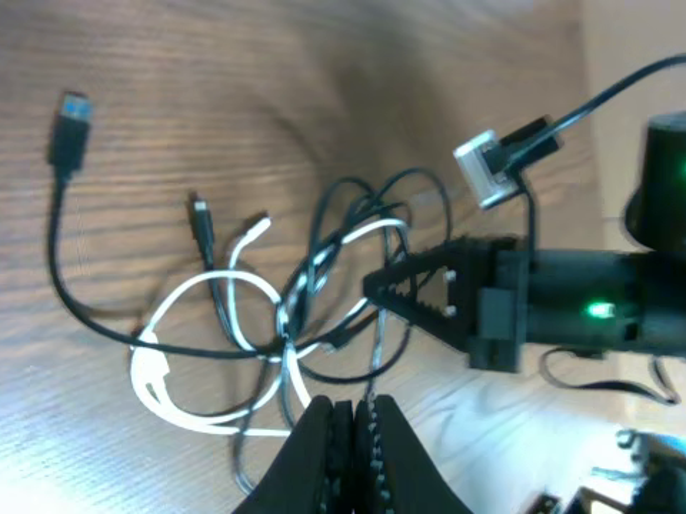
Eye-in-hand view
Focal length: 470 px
pixel column 396, row 330 depth	42.8 centimeters
pixel column 456, row 123 camera range	51.0 centimeters
pixel column 117, row 300 depth (from camera)	26.5 centimeters
more distant: pixel column 486, row 176 or pixel column 366, row 77	pixel column 366, row 77
